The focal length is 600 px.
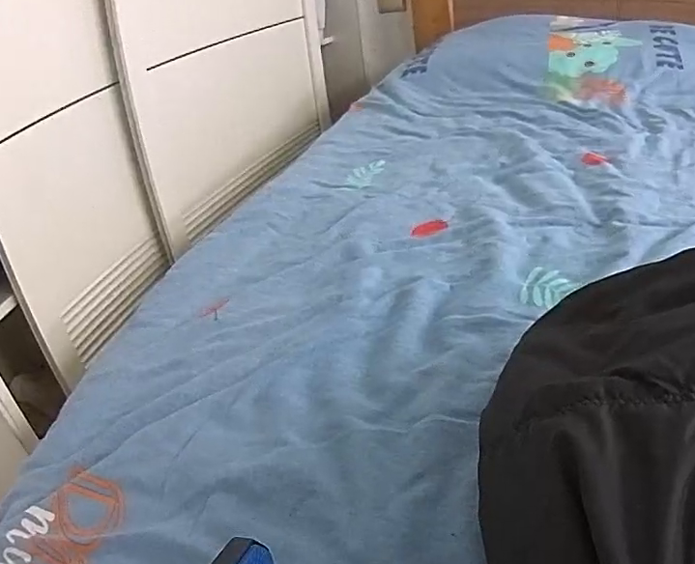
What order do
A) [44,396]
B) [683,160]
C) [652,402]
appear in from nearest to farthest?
[652,402] → [683,160] → [44,396]

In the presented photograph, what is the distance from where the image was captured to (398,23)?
1.701 metres

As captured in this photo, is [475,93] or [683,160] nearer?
[683,160]

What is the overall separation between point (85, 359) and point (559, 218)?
0.807 metres

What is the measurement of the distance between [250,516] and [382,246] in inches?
14.28

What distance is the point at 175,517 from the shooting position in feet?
1.271

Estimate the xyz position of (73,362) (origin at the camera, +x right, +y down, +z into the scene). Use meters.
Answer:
(-0.484, 0.117, 0.953)

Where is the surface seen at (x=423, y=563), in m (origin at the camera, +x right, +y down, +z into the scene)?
(0.037, 0.158, 0.308)

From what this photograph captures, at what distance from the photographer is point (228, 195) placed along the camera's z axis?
1.325m

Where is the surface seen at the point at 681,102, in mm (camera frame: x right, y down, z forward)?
(599, -363, 959)

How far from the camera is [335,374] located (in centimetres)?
47.9

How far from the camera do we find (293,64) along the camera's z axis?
1502 millimetres

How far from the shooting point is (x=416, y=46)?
163.8 cm

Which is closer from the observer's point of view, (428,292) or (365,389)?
(365,389)

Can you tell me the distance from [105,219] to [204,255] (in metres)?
0.380

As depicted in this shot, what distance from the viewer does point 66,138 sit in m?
0.914

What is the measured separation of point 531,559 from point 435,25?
1.623 metres

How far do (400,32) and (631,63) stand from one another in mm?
809

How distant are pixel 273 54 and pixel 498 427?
4.355ft

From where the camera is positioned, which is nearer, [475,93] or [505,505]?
[505,505]

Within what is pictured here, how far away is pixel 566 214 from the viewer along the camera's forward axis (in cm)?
64.1

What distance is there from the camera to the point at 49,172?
35.11 inches

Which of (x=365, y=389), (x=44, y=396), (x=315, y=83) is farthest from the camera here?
(x=315, y=83)
